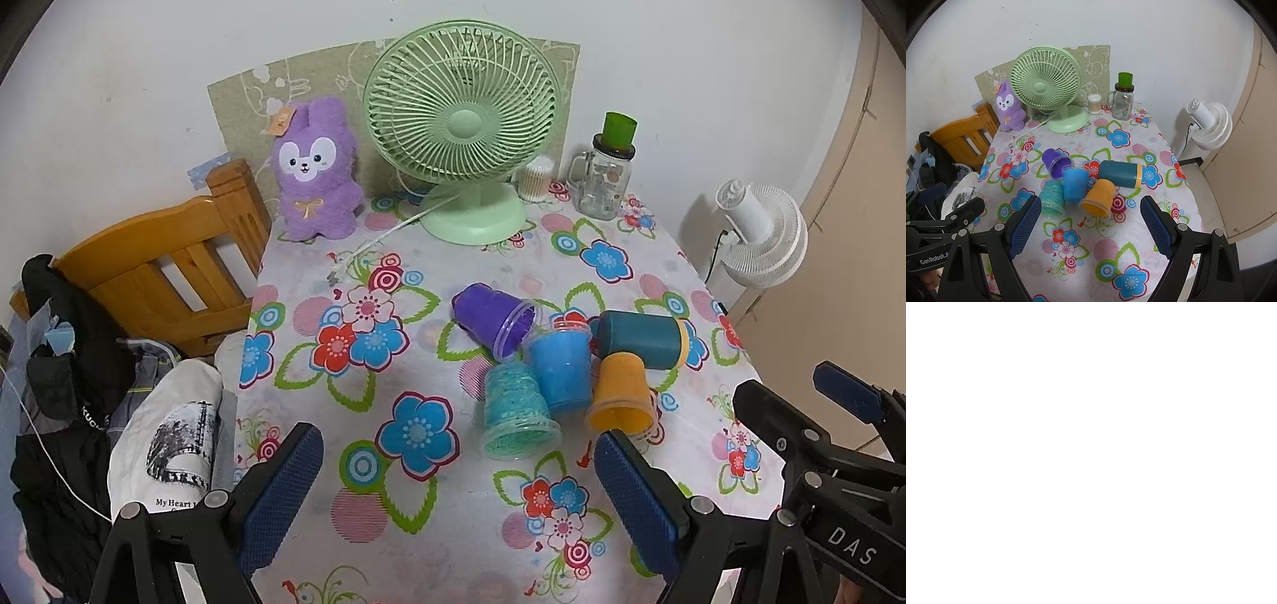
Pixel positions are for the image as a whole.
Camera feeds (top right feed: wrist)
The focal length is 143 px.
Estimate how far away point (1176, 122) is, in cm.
77.3
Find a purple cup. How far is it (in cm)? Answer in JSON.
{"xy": [1056, 162], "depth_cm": 36.5}
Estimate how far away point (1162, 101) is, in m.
0.653
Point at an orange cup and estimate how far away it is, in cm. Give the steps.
Position in the image: (1098, 197)
Edge pixels: (1086, 195), (1113, 201)
Span in pixels = √((1113 − 1086)² + (201 − 195)²) = 28 px
Real span ≈ 6.0 cm
Depth = focal length × real span ÷ span in pixels = 143 × 6.0 ÷ 28 = 30.6 cm
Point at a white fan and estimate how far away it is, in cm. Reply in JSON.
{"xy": [1207, 125], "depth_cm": 53.7}
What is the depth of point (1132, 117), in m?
0.567
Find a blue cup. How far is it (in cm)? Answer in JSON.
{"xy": [1074, 184], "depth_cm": 33.2}
